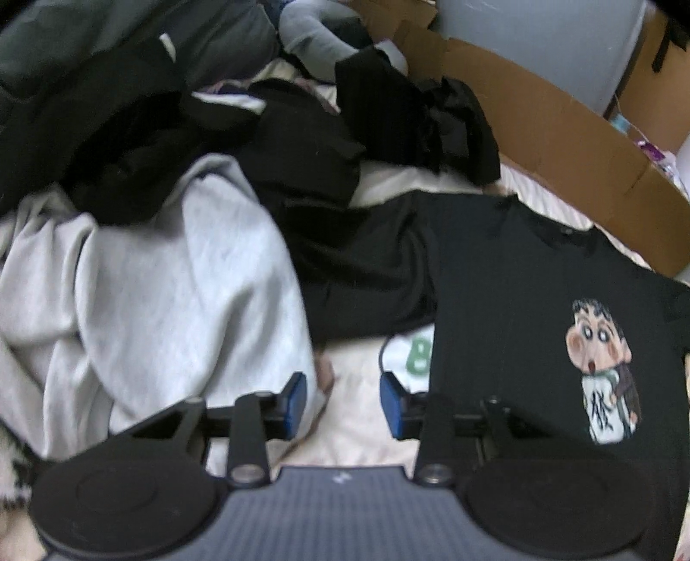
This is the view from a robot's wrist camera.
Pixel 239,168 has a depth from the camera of 28.2cm.
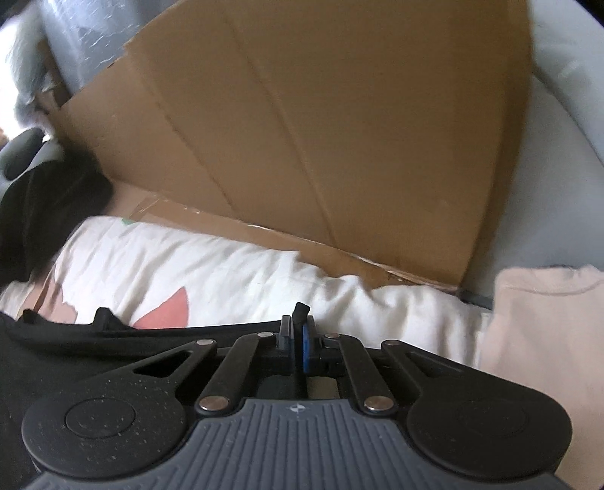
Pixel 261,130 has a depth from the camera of 15.6cm.
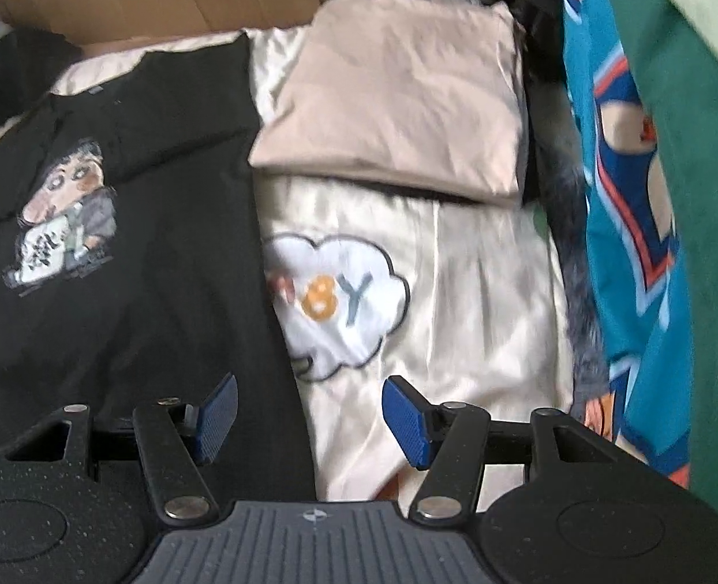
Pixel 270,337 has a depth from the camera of 33.5cm.
